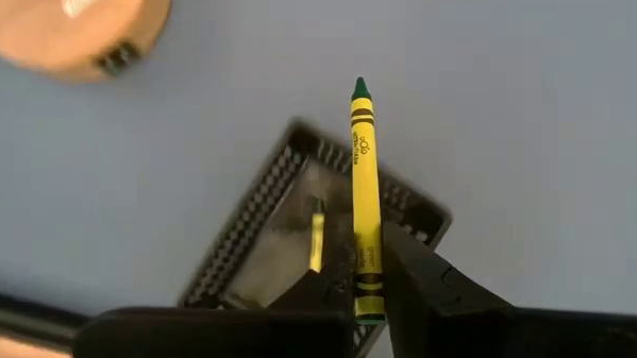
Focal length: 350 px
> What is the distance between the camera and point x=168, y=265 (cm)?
Around 26.7 cm
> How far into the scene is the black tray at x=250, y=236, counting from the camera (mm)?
Around 260 mm
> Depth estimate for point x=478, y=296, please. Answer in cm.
Around 6.1 cm
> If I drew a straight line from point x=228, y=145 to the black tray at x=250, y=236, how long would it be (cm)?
Around 7.2 cm
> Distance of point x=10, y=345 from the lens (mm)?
Around 268 mm
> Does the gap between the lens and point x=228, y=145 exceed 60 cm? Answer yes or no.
No
